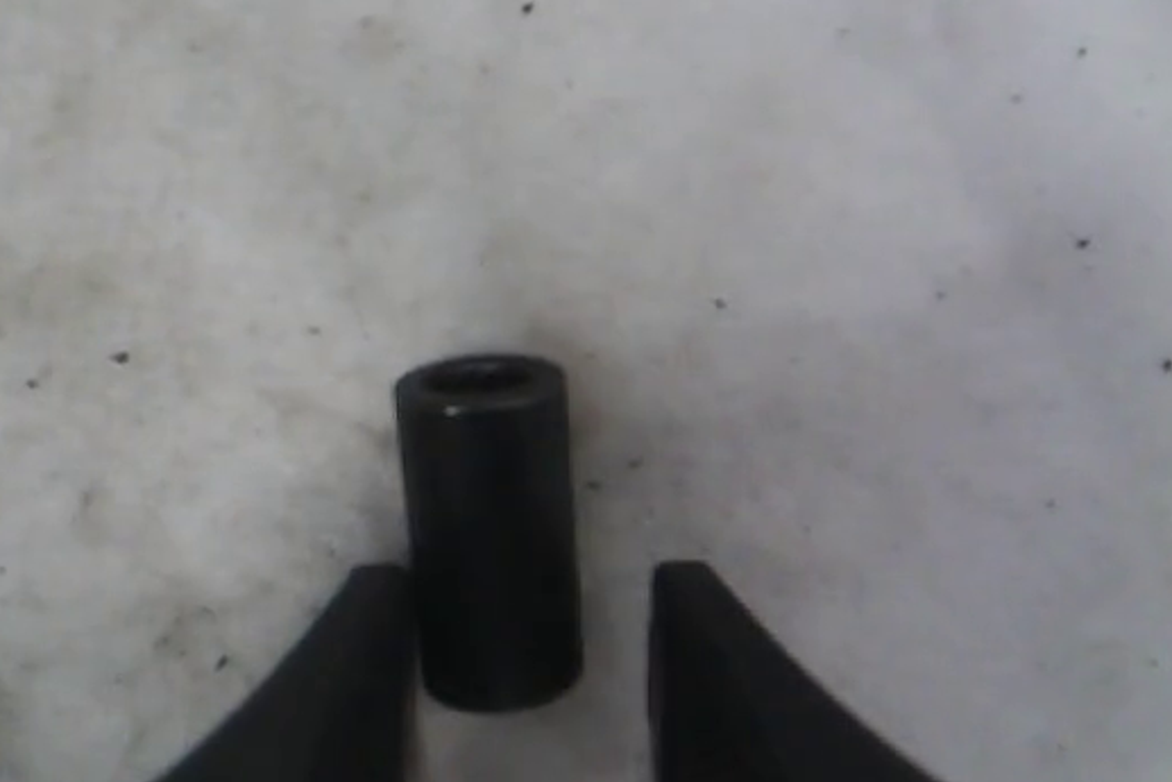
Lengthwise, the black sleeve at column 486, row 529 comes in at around 0.037m.
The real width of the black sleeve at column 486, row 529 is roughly 0.017m.
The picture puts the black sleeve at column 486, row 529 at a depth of 0.110m.
